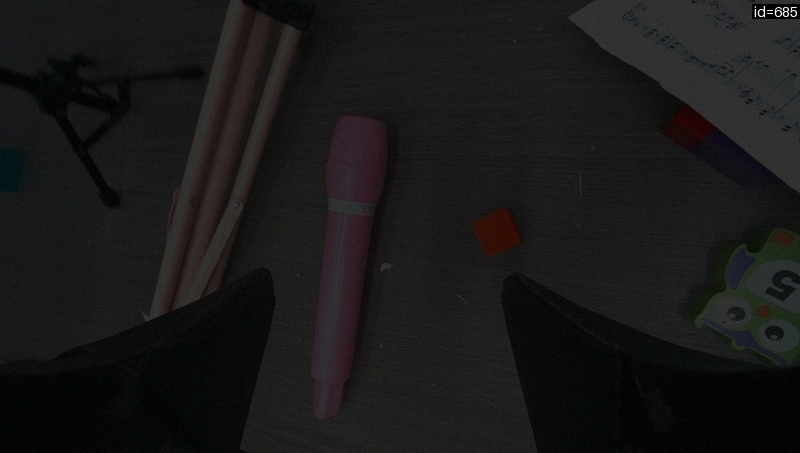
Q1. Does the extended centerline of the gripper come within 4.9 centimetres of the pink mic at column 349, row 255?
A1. no

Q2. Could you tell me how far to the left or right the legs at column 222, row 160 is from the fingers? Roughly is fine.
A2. left: 13 centimetres

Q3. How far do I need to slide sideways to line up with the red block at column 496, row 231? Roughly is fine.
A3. right: 7 centimetres

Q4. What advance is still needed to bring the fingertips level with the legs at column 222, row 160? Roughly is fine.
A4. 16 centimetres

